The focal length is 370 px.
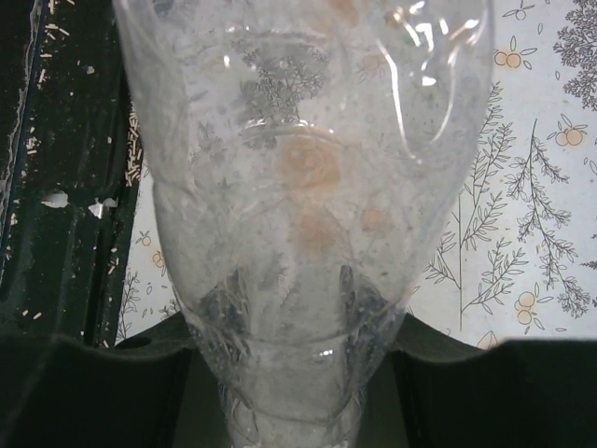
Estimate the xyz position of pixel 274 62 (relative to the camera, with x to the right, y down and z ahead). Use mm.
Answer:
(-16, -109, 239)

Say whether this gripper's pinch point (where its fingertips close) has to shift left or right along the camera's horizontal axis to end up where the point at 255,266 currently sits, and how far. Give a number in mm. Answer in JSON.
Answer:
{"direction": "left", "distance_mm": 25}

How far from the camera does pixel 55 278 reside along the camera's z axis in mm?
234

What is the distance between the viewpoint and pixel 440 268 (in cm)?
22.0

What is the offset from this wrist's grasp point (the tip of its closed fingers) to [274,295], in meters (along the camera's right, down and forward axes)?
(-0.013, 0.021, 0.072)

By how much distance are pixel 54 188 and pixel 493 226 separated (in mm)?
282

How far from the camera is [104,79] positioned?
24.8cm

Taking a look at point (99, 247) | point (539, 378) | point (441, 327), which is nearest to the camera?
point (539, 378)

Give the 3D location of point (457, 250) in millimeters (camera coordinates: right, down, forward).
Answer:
(96, 14, 220)

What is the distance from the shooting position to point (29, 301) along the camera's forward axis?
23.2cm

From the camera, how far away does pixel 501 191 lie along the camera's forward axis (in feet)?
0.731

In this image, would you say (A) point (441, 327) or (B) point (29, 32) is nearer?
(A) point (441, 327)

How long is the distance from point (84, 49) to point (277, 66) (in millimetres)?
136

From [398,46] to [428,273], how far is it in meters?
0.145

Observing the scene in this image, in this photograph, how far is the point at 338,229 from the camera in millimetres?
224

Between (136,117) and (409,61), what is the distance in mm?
188

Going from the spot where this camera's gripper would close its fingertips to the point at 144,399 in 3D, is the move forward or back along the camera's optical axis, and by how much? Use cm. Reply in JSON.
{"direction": "back", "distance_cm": 9.7}

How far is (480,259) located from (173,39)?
24.4cm

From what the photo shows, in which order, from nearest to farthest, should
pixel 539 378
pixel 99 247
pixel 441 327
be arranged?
1. pixel 539 378
2. pixel 441 327
3. pixel 99 247

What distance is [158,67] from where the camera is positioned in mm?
247

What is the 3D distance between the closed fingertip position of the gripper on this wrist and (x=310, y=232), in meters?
0.077

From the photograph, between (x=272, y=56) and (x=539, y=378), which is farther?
(x=272, y=56)

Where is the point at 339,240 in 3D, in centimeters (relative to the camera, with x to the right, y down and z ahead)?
(2.4, 0.7, 22.4)

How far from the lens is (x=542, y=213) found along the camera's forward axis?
0.723 feet

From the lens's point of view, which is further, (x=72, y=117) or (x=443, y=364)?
(x=72, y=117)

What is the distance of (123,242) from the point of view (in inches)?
9.49

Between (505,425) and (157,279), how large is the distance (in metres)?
0.221
